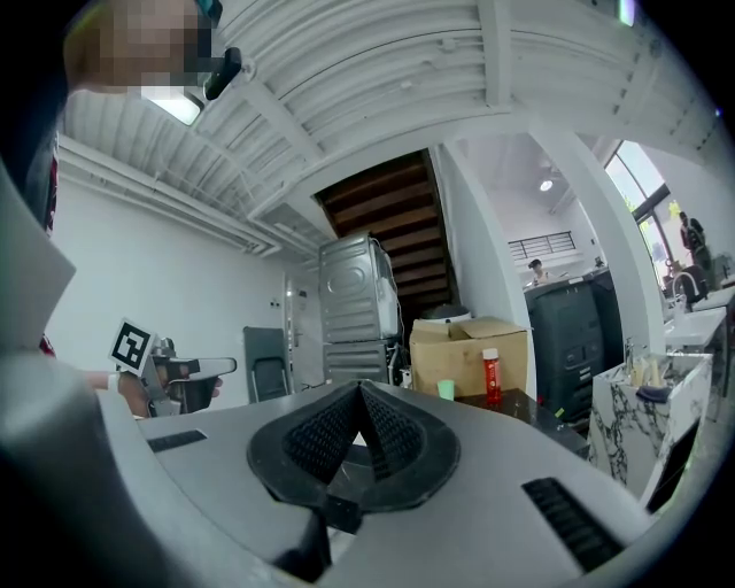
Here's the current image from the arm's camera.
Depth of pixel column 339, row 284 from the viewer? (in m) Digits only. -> 1.31
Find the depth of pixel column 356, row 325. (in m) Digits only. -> 1.20
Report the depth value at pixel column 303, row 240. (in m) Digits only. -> 2.31
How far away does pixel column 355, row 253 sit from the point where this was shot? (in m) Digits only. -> 1.31
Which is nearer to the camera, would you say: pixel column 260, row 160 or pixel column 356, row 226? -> pixel column 260, row 160
